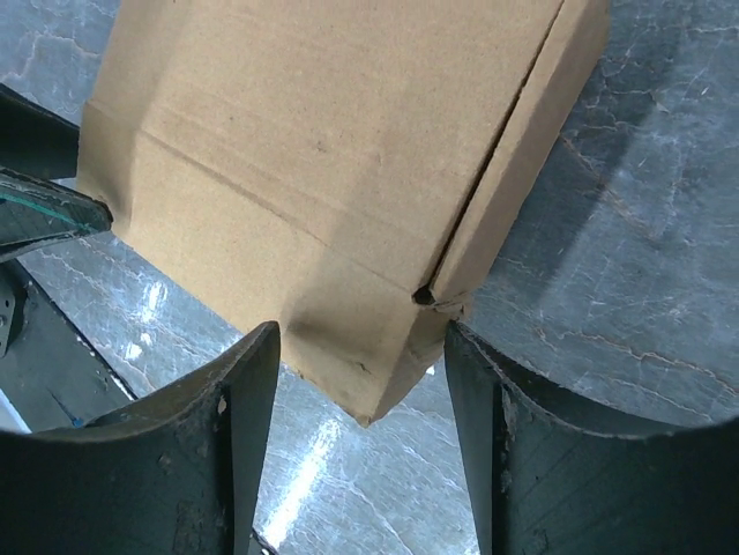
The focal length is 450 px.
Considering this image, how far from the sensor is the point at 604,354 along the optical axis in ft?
0.522

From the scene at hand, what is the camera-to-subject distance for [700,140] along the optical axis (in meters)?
0.140

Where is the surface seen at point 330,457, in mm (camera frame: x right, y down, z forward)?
(-18, 89, 224)

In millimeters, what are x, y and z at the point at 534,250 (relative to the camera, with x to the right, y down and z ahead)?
(62, -10, 168)

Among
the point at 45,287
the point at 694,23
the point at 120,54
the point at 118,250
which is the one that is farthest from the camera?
the point at 45,287

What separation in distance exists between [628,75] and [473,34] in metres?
0.065

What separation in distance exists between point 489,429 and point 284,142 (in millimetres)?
105

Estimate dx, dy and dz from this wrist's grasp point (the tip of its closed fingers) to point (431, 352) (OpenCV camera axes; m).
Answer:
(0.024, 0.006, 0.001)

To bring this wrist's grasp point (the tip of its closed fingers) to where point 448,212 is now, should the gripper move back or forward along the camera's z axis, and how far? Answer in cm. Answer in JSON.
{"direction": "back", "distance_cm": 2.7}

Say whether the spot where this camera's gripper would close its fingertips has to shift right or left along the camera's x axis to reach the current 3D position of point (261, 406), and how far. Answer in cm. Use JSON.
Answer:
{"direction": "left", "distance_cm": 2.6}

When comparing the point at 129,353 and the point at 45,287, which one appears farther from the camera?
the point at 45,287

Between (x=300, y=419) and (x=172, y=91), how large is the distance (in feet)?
0.526

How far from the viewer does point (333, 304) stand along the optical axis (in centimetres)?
14.2

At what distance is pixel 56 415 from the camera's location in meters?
0.351

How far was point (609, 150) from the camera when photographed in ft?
0.501

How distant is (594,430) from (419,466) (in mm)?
148

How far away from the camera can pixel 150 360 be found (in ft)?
0.950

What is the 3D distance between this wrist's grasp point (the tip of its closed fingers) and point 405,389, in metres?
0.024

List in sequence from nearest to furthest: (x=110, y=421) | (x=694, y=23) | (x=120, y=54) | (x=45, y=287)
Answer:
(x=110, y=421), (x=694, y=23), (x=120, y=54), (x=45, y=287)

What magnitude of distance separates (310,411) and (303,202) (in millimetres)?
125

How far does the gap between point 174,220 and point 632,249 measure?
16.7cm

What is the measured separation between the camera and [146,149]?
0.177 meters

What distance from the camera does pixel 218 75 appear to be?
159mm

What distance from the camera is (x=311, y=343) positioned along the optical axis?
150 millimetres

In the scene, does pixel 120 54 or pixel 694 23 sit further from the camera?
pixel 120 54

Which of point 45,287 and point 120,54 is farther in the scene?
point 45,287

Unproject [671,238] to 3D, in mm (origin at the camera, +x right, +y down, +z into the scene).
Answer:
(99, -13, 146)
